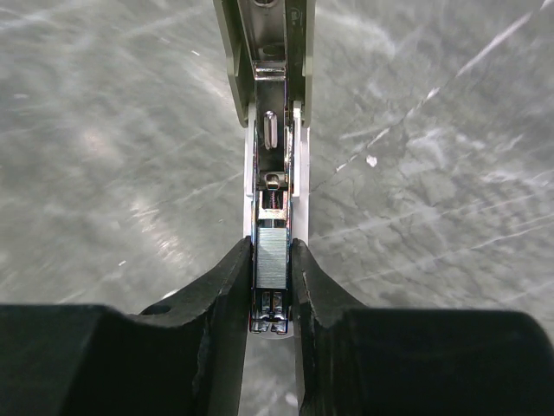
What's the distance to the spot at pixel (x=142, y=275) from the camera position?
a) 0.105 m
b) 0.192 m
b
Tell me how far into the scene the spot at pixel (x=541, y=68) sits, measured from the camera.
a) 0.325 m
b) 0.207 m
b
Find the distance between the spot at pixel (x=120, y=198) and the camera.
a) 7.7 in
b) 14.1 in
a
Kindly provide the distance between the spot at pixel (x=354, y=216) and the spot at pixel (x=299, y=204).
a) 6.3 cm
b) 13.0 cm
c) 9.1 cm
a
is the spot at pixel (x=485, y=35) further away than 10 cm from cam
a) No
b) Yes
b
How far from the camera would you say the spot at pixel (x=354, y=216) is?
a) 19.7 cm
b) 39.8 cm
a
